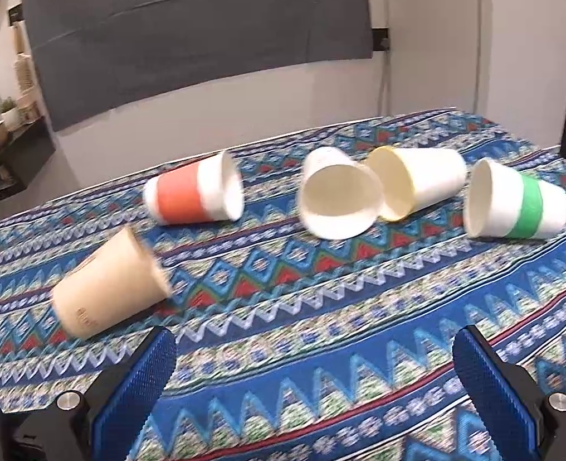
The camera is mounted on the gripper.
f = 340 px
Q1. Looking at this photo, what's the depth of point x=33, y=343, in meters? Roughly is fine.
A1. 0.24 m

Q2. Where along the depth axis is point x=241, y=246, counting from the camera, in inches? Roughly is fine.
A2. 13 in

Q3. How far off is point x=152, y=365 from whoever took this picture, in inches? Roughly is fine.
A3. 4 in

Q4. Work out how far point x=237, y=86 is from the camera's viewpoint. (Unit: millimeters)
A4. 1051 mm

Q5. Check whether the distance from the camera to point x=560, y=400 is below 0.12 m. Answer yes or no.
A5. yes

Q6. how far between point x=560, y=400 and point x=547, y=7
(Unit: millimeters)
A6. 1118 mm

